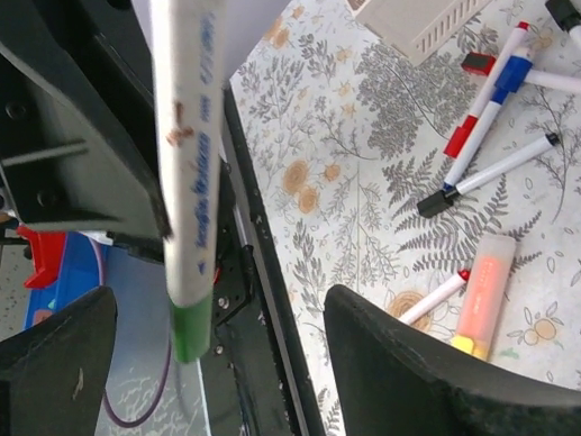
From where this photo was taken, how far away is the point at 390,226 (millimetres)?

I'd say 436 mm.

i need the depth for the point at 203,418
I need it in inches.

21.3 in or so.

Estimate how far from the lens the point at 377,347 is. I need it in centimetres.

The point at 377,347 sits about 9.6 cm away.

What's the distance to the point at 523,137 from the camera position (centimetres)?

I'd estimate 37.3 cm.

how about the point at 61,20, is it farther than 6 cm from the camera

Yep.

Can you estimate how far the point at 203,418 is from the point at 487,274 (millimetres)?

About 356 mm apart.

